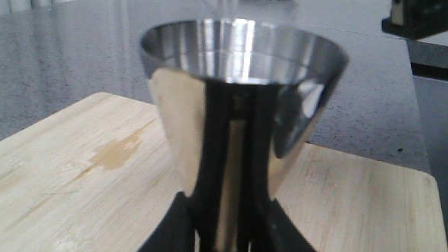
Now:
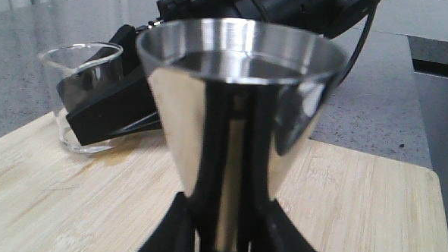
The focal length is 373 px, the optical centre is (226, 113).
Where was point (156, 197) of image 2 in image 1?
[155, 201]
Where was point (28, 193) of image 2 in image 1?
[27, 198]
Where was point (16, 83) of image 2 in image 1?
[15, 86]
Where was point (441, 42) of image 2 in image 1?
[439, 46]
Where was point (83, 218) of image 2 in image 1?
[82, 223]
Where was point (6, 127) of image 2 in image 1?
[5, 131]
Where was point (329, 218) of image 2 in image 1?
[327, 222]
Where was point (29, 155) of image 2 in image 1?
[29, 159]
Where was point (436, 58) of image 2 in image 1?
[434, 62]
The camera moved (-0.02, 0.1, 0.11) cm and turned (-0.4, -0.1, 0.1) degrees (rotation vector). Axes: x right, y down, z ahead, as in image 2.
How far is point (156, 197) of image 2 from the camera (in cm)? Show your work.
Match in image 1: (155, 201)
Lens distortion: small
Corrected for the turn = (155, 201) rotated by (0.4, 0.1, -0.1) degrees = (156, 198)
Parallax in y = 198 − 197 = 1 px, too small to triangulate
Depth ≈ 21.1 cm
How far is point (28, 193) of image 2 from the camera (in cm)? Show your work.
Match in image 1: (27, 198)
Lens distortion: small
Corrected for the turn = (27, 198) rotated by (0.4, 0.1, -0.1) degrees = (28, 196)
Parallax in y = 196 − 193 = 3 px, too small to triangulate
Depth ≈ 20.7 cm
